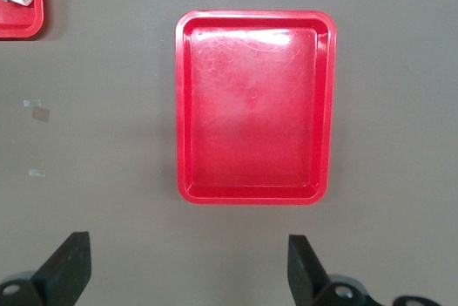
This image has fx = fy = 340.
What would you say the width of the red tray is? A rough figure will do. About 26 cm
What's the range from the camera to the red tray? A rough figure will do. About 60 cm
